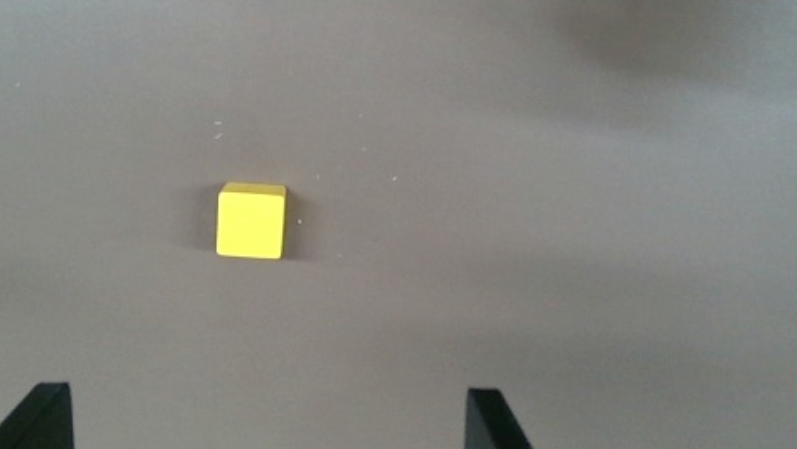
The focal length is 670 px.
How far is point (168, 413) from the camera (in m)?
0.581
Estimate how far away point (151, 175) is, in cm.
55.3
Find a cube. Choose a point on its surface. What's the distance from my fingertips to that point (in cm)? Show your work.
Where the fingertips would meet: pixel (275, 404), depth ≈ 16.4 cm
Cube: pixel (252, 208), depth ≈ 50.6 cm
Forward = object depth − fingertip depth = 50.6 − 16.4 = 34.2 cm
Right of the fingertips ≈ -4.0 cm
Down from the fingertips ≈ -2.3 cm
Straight-line distance = √(forward² + right² + down²) = √(34.2² + (-4.0)² + (-2.3)²) = 34.5 cm
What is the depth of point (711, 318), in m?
0.564
